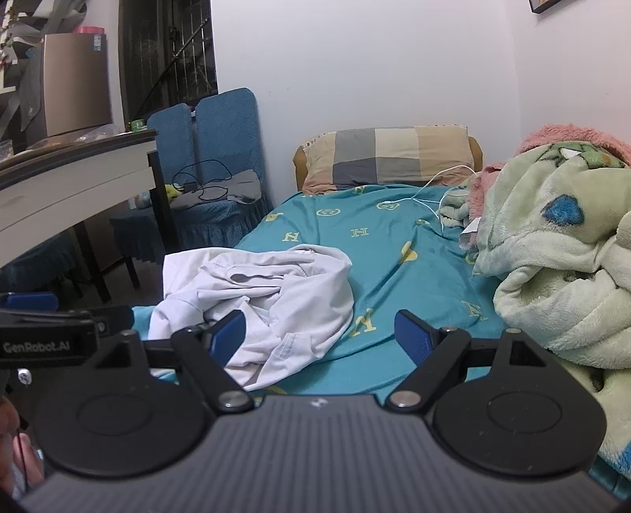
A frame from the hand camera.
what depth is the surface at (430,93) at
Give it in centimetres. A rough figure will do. It's about 116 cm away.
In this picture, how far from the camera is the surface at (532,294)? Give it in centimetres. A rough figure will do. It's 28 cm away.
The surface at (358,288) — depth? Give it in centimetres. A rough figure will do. It's 49 cm away.
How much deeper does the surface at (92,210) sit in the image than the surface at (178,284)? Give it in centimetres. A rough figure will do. Approximately 17 cm.
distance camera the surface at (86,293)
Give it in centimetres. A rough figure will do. The depth is 137 cm.
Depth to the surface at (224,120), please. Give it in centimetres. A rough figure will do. 138 cm from the camera.
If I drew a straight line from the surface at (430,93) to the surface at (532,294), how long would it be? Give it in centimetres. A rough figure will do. Best guess: 118 cm.
